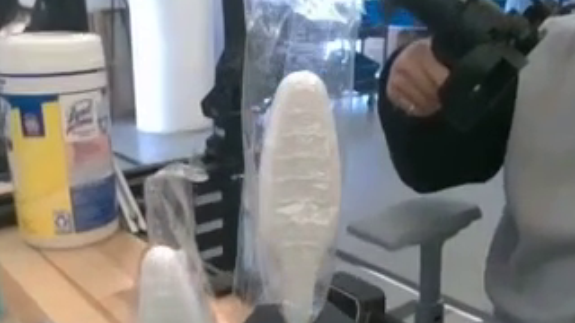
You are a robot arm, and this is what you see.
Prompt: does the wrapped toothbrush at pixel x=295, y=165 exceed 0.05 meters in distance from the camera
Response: yes

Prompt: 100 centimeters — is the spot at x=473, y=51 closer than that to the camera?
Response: yes

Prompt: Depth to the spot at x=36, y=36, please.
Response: It's roughly 57.2 centimeters from the lens.

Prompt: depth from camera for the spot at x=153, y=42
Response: Maybe 455.8 centimeters.

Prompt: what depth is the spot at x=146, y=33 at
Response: Around 459.1 centimeters.

